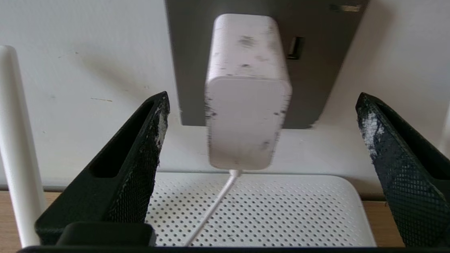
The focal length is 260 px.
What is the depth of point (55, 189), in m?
0.238
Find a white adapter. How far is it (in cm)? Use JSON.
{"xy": [247, 82], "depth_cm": 8.9}
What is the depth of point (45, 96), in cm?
16.1
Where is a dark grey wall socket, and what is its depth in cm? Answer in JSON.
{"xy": [316, 12], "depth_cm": 11.5}
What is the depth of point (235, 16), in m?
0.115
